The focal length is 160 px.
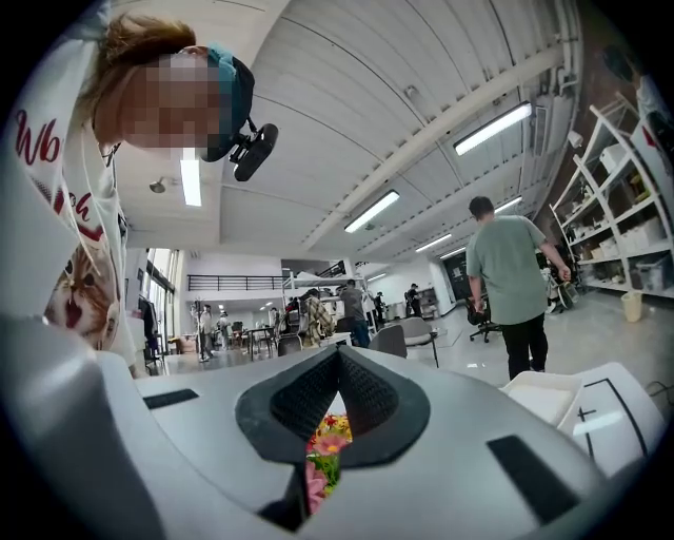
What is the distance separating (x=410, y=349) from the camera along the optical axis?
2.99 meters

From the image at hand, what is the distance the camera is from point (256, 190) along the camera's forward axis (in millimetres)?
2072

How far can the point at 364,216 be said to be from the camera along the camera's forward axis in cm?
266.3

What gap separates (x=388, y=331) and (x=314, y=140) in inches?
90.96

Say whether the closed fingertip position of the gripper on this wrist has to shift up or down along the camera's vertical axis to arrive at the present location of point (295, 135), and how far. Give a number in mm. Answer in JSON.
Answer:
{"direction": "up", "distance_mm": 1552}

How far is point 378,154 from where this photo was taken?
6.193 ft

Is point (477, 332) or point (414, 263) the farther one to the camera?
point (414, 263)

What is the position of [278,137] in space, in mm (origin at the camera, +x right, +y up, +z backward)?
(-682, 1463, -1413)

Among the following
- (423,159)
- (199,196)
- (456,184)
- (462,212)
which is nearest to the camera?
(199,196)

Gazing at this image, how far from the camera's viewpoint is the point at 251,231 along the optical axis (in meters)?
3.01

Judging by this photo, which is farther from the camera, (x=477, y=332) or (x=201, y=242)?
(x=201, y=242)

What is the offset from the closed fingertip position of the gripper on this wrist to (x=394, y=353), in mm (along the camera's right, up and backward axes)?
(589, -854, -1422)

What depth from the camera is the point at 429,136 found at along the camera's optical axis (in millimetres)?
1468

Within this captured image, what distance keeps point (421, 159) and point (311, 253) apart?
10.856ft

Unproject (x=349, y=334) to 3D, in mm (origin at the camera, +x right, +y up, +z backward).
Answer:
(142, -996, -2290)

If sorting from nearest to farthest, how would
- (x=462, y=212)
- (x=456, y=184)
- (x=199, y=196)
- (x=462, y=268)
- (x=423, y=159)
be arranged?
(x=199, y=196) < (x=423, y=159) < (x=456, y=184) < (x=462, y=212) < (x=462, y=268)

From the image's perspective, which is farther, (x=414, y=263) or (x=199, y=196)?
(x=414, y=263)

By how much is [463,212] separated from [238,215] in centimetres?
553.0

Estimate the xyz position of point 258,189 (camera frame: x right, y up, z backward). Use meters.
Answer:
(-1.207, 1.181, -2.072)

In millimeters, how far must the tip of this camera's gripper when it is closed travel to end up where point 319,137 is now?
2142

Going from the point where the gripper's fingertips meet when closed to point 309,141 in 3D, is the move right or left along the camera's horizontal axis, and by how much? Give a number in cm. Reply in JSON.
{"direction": "left", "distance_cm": 35.3}

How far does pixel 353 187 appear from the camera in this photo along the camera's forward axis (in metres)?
2.45

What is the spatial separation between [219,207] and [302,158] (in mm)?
1372

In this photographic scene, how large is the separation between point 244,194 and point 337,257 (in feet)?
9.65

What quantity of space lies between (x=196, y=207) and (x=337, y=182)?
2323mm

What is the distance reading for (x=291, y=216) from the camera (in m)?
2.89

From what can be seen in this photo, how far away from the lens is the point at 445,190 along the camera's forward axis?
109.80 inches
